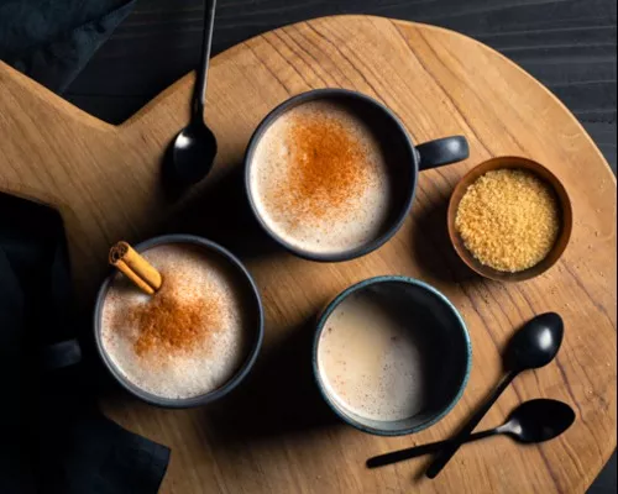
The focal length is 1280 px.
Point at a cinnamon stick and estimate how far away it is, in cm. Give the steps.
Position in the image: (135, 268)
Edge pixels: (111, 247), (158, 288)
Size in pixels = √((158 − 111)² + (288 − 247)²) = 62 px
True size ≈ 3.0 cm
Distance = focal length × true size ÷ size in pixels = 1280 × 3.0 ÷ 62 = 61.9 cm
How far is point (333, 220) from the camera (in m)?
0.671
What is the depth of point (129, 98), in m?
0.761
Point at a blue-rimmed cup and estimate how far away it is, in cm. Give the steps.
Position in the image: (431, 346)
Edge pixels: (404, 434), (412, 279)
Size in pixels = √((412 − 404)² + (434 − 279)²) = 155 px
True size ≈ 8.3 cm
Distance = focal length × true size ÷ size in pixels = 1280 × 8.3 ÷ 155 = 68.5 cm
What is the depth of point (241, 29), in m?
0.763
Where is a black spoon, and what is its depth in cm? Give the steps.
Position in the image: (516, 427)
Edge pixels: (367, 464), (572, 413)
Size in pixels = √((572 − 367)² + (464 − 413)²) = 211 px
True size ≈ 11.4 cm
Distance = focal length × true size ÷ size in pixels = 1280 × 11.4 ÷ 211 = 69.2 cm
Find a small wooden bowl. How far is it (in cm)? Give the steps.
Position in the image: (561, 203)
Edge pixels: (483, 163), (539, 274)
Size in pixels = √((539 − 483)² + (274 − 163)²) = 124 px
True size ≈ 6.6 cm
Distance = focal length × true size ÷ size in pixels = 1280 × 6.6 ÷ 124 = 68.1 cm
